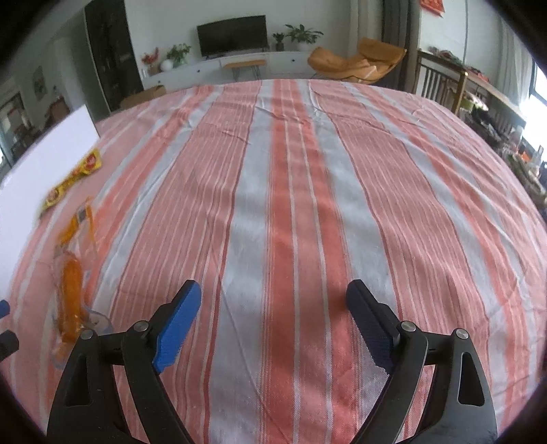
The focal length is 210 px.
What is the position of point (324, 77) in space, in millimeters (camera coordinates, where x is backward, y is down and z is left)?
(-1346, -1203, -430)

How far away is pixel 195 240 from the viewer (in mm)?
143

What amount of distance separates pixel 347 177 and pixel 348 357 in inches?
5.58

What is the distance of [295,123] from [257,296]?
0.713 feet

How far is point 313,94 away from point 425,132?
0.20 m

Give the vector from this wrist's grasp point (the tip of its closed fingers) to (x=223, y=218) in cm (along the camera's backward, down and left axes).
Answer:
(-2.5, -4.3, 3.6)

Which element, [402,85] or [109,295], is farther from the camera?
[402,85]

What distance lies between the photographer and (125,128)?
1.091 feet

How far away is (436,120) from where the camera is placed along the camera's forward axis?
28.1 cm

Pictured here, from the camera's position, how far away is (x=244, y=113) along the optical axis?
27.8cm

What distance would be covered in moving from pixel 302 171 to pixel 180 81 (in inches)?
113.37

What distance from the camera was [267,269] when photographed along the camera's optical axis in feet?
0.41

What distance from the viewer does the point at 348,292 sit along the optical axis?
0.352 ft

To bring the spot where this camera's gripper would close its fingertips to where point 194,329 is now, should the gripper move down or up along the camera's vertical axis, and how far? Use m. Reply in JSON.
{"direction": "down", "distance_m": 0.021}

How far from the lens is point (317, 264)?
126 millimetres

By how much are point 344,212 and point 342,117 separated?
0.18 meters

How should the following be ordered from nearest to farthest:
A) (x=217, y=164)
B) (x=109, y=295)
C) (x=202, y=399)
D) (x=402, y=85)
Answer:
(x=202, y=399)
(x=109, y=295)
(x=217, y=164)
(x=402, y=85)

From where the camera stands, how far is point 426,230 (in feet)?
0.44

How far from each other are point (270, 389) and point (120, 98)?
365.1 centimetres

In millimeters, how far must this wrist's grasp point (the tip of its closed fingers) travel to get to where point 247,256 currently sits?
24

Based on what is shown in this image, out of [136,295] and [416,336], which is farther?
[136,295]

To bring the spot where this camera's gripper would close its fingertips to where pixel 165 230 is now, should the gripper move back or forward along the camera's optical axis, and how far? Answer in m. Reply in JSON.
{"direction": "forward", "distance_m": 0.022}

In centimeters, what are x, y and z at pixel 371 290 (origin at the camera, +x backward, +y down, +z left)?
(-11.2, 3.8, -5.9)

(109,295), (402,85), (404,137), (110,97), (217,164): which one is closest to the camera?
(109,295)

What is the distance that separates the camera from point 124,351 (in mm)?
51

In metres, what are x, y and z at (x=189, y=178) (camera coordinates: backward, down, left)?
(-0.189, -0.046, 0.078)

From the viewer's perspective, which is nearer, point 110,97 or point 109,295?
point 109,295
